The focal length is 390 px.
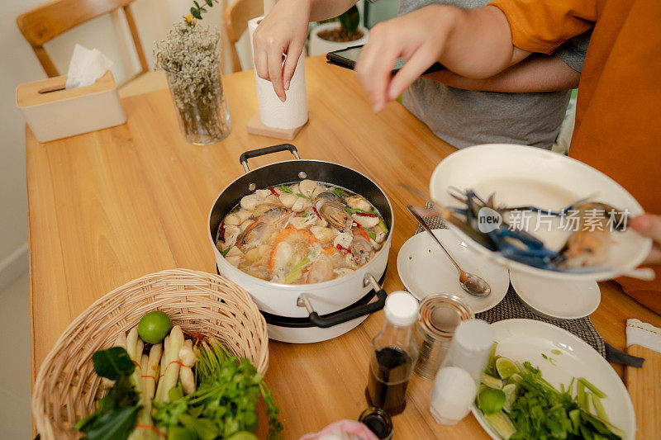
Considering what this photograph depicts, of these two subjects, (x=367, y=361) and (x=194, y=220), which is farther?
(x=194, y=220)

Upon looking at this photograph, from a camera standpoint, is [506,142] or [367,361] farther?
[506,142]

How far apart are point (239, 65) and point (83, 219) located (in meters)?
1.48

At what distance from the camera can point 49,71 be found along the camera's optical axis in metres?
1.91

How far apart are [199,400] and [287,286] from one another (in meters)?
0.23

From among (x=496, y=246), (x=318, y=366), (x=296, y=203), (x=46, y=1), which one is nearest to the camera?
(x=496, y=246)

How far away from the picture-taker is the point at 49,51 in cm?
223

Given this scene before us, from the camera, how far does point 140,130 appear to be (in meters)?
1.48

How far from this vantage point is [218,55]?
1.29m

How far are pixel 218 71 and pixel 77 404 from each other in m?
1.04

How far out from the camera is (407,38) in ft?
2.35

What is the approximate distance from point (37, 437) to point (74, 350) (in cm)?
16

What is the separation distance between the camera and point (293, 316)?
751mm

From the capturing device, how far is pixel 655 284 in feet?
2.81

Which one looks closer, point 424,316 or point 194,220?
point 424,316

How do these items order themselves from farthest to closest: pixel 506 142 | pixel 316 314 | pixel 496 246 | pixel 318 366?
pixel 506 142
pixel 318 366
pixel 316 314
pixel 496 246

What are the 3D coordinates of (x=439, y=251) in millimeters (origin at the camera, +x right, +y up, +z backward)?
(272, -78, -974)

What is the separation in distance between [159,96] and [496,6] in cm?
132

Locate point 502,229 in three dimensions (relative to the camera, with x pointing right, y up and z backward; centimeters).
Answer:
(24, -1, -55)

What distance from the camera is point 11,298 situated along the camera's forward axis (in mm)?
2182

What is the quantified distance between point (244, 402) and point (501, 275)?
0.63 m

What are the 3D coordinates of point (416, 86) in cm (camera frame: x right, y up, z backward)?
(32, 50, -145)

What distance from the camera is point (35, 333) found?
875 mm
